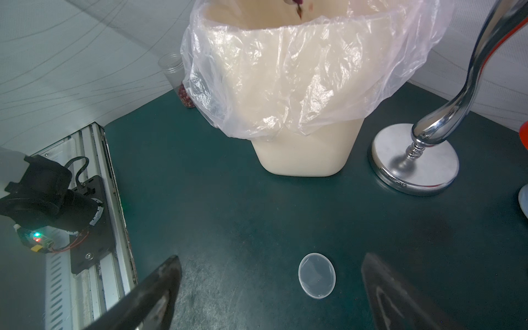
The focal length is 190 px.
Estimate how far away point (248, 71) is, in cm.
17.4
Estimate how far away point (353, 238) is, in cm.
31.1
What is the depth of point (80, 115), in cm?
52.4
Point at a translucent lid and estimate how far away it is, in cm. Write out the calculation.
Position in the image: (316, 268)
Edges: (300, 282), (333, 268)
Size in pixels = sqrt((333 - 300)**2 + (282 - 268)**2) = 36 px
Real size ~ 5.6 cm
Distance from the camera = focal length * real size / size in pixels = 190 * 5.6 / 36 = 29.6 cm
